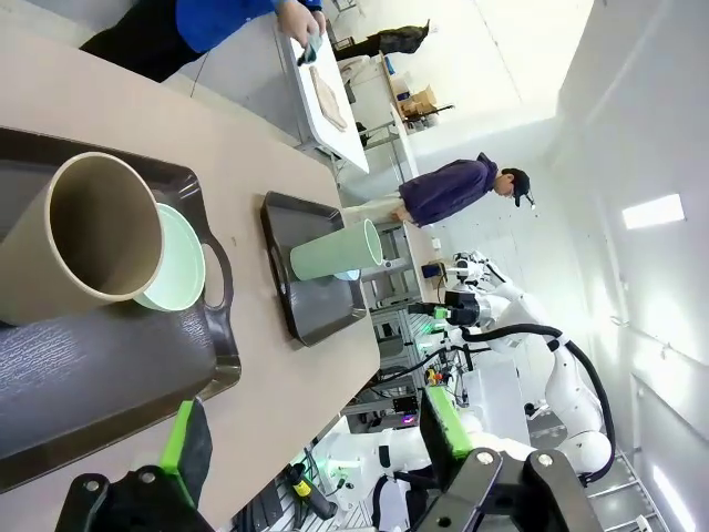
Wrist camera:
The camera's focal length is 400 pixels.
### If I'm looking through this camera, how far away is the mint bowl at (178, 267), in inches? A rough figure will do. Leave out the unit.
16

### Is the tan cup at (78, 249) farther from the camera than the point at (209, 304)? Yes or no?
no

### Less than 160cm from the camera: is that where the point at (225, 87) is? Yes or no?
no

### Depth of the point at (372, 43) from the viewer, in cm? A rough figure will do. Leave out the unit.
434

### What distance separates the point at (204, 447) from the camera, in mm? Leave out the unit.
122

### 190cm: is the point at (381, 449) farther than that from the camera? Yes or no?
no

